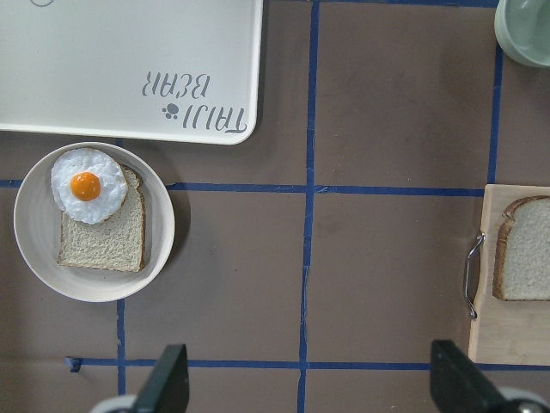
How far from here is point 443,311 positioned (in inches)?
21.12

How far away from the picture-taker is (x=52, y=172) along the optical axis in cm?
48.4

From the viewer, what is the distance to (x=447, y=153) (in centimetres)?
51.6

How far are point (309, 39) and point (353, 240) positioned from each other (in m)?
0.263

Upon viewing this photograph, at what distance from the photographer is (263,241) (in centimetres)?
52.2

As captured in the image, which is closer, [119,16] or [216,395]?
[119,16]

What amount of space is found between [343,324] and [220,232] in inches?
8.11

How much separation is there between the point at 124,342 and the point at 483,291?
18.98 inches

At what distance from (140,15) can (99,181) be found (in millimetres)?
211

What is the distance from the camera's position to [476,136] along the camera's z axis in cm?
51.4

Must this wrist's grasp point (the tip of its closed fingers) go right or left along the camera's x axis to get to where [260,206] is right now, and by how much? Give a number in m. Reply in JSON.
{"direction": "left", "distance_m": 0.036}

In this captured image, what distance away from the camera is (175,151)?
50.7cm

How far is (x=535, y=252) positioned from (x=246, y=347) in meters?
0.397

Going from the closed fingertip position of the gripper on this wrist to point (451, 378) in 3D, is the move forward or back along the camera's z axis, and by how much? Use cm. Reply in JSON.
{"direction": "back", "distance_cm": 3.3}

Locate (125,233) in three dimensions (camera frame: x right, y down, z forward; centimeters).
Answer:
(-19.4, 3.7, 49.8)

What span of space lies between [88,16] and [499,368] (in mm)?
706

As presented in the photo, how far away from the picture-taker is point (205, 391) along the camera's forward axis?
0.541 metres

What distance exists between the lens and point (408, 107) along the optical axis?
0.508 meters

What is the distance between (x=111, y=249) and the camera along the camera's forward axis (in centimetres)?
50.0

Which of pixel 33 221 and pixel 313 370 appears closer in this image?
pixel 33 221

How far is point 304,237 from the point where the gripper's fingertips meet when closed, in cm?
36.4

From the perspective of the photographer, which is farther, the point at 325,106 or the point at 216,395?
the point at 216,395

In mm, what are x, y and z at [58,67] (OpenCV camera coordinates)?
(-277, -170, 494)

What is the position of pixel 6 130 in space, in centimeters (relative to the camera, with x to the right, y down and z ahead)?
(-34.1, -9.2, 49.3)

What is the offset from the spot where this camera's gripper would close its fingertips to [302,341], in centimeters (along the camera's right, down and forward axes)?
(2.0, 12.5, 37.6)
